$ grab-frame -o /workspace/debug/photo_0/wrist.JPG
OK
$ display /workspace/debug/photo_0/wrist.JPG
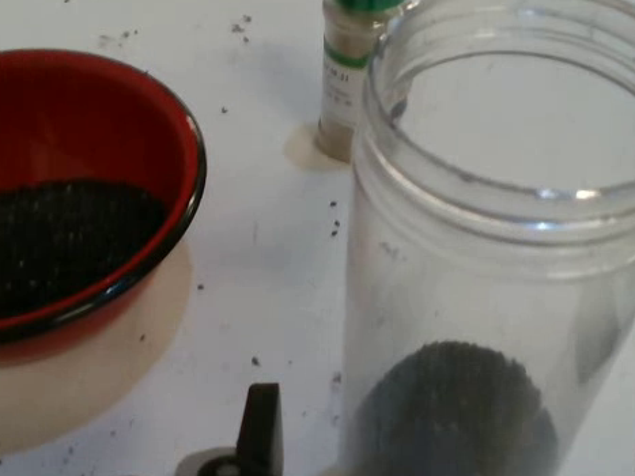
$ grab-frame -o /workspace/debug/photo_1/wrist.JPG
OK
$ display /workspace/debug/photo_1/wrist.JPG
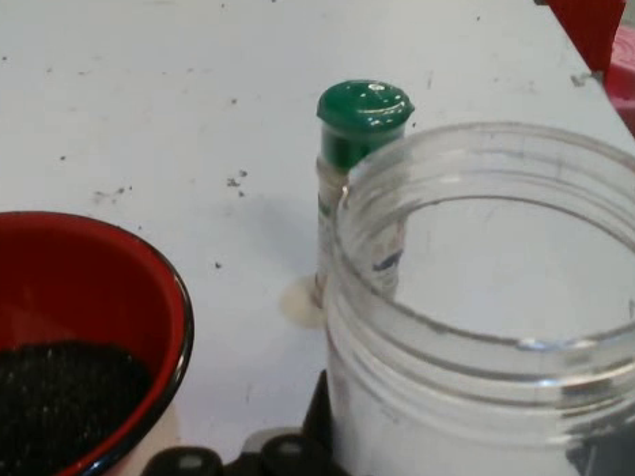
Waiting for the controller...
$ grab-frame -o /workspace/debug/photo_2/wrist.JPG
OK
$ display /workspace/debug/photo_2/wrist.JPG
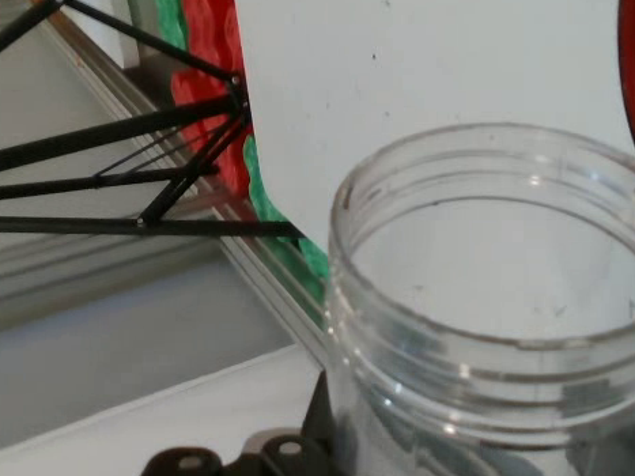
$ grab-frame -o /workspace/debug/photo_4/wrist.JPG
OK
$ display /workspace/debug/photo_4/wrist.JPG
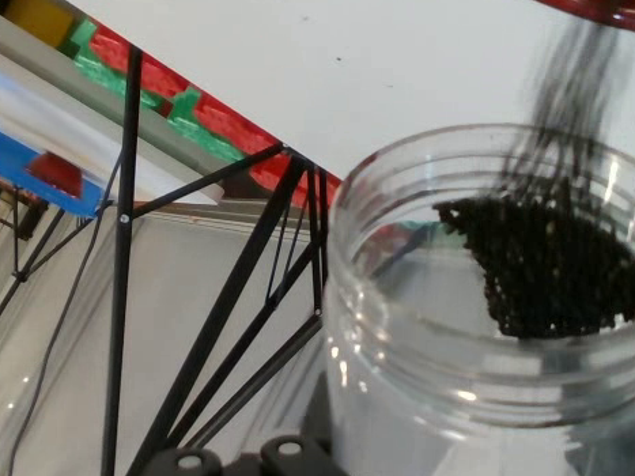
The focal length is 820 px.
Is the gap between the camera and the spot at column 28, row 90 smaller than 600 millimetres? Nope.
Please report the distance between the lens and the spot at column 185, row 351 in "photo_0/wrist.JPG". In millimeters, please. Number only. 324
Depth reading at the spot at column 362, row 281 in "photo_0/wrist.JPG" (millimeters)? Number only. 166
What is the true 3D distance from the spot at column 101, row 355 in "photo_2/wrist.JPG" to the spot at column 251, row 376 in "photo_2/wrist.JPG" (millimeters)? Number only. 191
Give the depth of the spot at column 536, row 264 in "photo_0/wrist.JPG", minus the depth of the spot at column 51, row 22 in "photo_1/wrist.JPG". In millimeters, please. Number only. -497
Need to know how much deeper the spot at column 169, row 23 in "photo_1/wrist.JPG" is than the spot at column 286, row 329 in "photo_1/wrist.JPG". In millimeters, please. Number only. 255
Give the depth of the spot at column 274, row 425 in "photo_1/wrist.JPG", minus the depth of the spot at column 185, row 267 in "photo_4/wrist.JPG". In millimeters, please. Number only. -1724
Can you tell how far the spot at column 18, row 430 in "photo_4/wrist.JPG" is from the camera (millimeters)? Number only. 2739
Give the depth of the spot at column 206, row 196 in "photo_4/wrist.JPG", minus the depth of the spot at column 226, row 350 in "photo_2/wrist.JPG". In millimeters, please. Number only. 357
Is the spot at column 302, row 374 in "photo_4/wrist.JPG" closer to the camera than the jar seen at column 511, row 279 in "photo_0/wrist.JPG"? Nope.
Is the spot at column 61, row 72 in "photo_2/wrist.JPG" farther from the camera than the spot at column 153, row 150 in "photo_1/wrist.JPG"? Yep.
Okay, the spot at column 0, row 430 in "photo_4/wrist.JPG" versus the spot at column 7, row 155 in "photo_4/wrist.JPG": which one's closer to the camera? spot at column 7, row 155 in "photo_4/wrist.JPG"
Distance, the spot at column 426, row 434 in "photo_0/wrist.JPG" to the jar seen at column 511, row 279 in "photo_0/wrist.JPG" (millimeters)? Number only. 60
